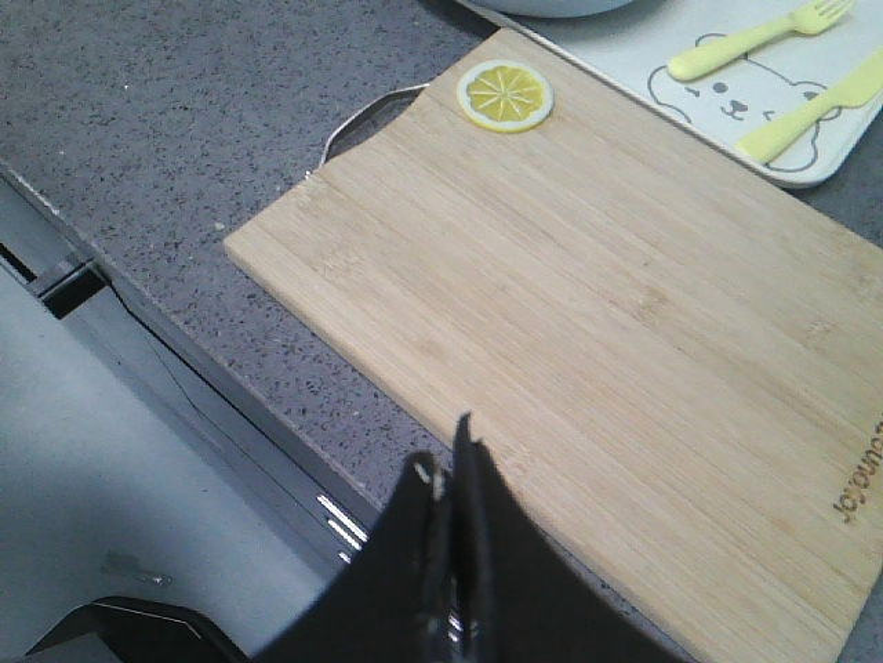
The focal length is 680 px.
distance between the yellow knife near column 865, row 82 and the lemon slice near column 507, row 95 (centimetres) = 24.9
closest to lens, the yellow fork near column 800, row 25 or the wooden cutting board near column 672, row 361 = wooden cutting board
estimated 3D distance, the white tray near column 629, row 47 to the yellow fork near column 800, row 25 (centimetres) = 12.4
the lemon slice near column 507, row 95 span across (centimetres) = 5.8
